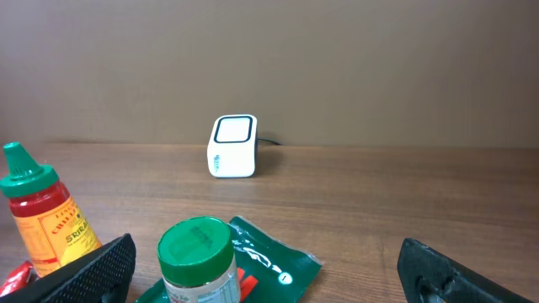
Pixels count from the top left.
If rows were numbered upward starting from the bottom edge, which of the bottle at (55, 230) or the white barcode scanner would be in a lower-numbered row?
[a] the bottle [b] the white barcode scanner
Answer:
[a]
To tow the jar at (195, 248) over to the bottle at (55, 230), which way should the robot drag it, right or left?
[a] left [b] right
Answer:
[a]
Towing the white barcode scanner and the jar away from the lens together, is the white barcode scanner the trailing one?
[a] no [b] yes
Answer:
[a]
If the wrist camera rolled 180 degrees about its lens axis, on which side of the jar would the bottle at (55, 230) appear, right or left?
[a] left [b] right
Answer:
[b]
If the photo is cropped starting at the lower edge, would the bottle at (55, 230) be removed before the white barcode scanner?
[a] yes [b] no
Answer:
[a]
